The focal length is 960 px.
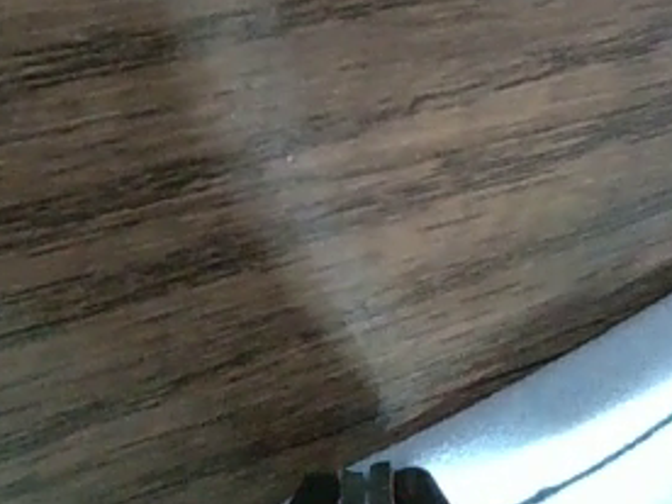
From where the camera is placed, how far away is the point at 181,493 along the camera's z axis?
89 mm

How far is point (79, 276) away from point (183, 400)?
0.68 inches

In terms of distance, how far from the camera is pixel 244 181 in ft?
0.234

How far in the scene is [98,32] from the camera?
0.196ft

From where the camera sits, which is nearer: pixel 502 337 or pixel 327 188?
pixel 327 188

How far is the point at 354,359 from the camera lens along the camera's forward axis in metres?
0.089

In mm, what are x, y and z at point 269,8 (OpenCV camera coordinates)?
(-5, -17, 64)

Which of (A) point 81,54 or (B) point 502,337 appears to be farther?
(B) point 502,337

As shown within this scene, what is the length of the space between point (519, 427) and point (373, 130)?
4.4cm

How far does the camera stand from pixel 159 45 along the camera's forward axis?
0.062 meters

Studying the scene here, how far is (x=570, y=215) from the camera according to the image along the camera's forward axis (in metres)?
0.091

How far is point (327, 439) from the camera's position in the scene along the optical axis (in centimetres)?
9.4

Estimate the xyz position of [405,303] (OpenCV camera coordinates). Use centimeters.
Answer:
(0.6, 0.5, 8.7)

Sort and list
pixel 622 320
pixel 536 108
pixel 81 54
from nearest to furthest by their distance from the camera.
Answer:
pixel 81 54 → pixel 536 108 → pixel 622 320

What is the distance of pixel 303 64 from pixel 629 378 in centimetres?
5.8

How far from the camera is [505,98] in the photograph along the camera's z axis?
7.8cm

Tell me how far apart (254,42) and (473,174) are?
0.025m

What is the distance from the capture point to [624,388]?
105mm

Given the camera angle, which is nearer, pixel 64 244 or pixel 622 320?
pixel 64 244

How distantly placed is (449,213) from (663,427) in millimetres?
49

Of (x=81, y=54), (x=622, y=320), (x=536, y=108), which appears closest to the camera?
(x=81, y=54)

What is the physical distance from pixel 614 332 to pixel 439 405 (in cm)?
2.2

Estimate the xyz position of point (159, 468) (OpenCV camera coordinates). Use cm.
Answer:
(-1.5, 1.9, 8.6)
